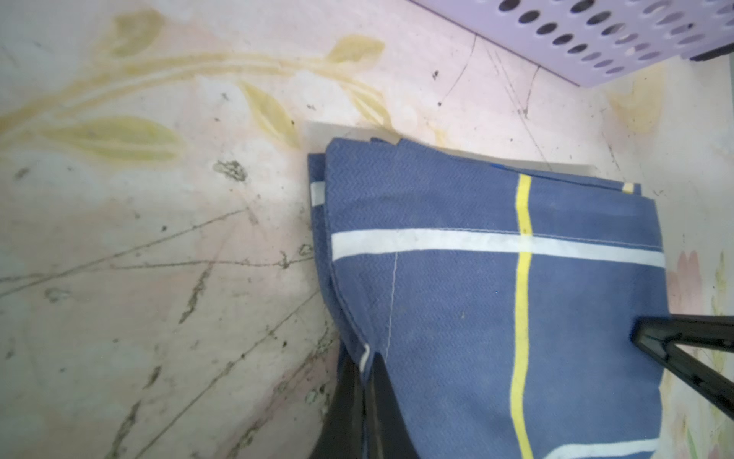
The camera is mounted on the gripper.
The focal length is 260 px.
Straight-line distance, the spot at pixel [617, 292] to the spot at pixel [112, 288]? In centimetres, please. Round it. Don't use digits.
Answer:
Twenty-two centimetres.
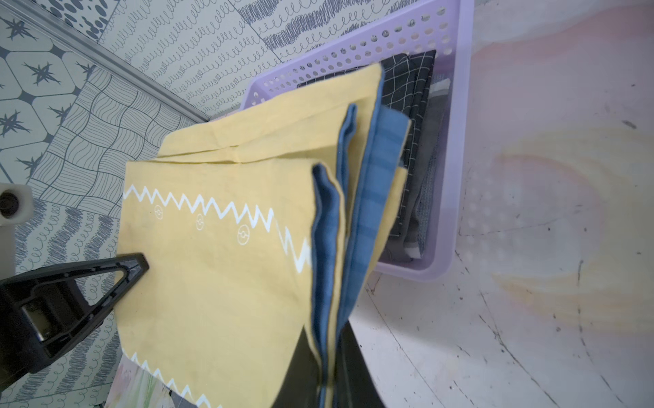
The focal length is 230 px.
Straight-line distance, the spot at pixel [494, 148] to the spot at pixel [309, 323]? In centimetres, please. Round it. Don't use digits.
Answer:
Twenty-five centimetres.
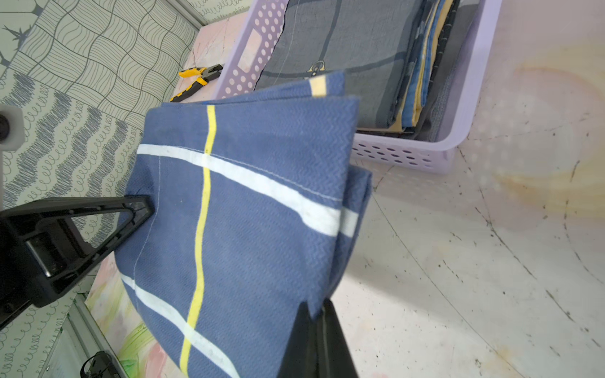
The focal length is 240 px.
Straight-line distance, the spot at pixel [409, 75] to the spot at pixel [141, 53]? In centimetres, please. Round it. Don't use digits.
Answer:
Sixty-seven centimetres.
